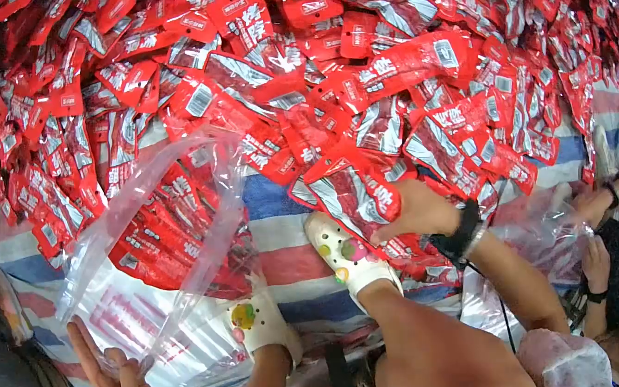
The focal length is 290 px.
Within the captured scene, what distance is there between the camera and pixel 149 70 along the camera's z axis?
1.177 feet

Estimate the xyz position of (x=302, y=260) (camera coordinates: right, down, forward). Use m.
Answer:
(-0.014, 0.124, 0.517)

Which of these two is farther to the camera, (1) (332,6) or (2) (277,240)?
(2) (277,240)

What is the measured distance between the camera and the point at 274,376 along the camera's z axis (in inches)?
14.75

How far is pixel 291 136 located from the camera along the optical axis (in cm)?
42.5

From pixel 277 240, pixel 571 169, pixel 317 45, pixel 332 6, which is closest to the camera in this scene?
pixel 332 6

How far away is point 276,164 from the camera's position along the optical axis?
0.458m

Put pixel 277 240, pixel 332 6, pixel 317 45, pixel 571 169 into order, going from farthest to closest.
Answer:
1. pixel 571 169
2. pixel 277 240
3. pixel 317 45
4. pixel 332 6

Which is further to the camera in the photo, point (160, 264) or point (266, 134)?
point (266, 134)

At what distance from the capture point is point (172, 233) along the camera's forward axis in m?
0.397

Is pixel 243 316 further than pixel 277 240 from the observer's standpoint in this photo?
No

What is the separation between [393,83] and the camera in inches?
15.82

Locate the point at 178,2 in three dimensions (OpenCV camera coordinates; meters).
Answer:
(-0.192, -0.289, 0.319)

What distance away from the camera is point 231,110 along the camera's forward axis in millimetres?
403

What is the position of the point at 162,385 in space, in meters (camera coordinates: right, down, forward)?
(-0.378, 0.480, 0.529)

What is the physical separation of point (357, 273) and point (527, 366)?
0.999 ft

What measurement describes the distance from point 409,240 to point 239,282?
0.841 ft

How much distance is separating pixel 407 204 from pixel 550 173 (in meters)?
0.597

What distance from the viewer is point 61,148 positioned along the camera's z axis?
1.165ft

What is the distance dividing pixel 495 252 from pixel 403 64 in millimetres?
294

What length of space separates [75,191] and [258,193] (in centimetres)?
36.0

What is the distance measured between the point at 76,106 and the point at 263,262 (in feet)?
1.436

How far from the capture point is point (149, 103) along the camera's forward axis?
14.91 inches
